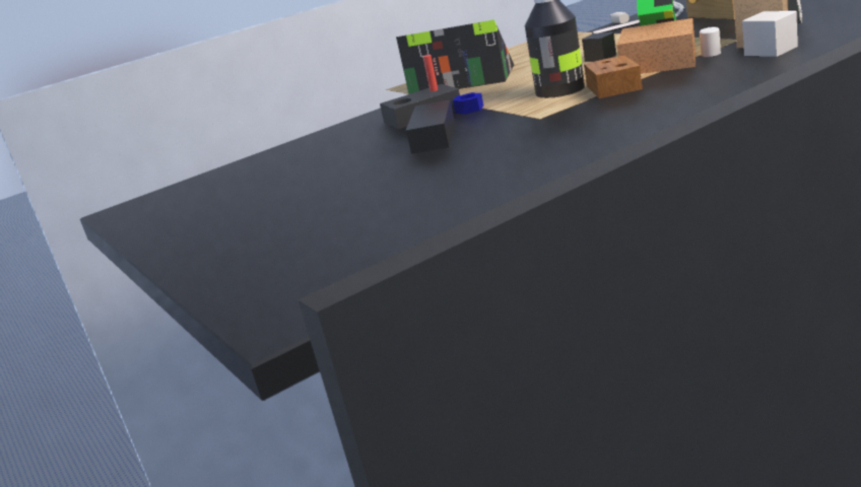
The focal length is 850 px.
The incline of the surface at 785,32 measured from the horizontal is 90°.
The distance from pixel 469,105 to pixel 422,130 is 0.133 metres.
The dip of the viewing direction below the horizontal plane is 23°.
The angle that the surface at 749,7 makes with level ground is 90°.
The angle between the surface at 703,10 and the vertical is 0°.
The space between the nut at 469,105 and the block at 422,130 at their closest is 0.025 metres.
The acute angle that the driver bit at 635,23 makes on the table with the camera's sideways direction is 12°.
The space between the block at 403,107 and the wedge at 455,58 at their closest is 0.062 metres.
